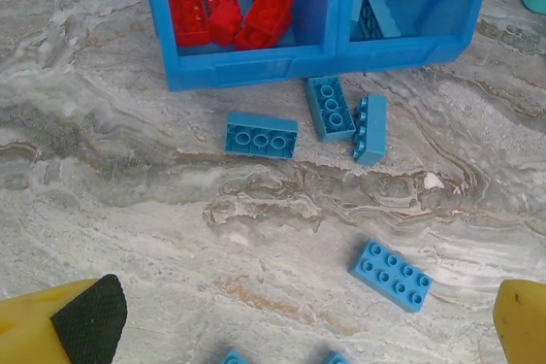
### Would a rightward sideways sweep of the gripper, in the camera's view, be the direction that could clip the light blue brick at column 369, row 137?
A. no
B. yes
B

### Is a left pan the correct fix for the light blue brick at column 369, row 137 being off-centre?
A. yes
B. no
B

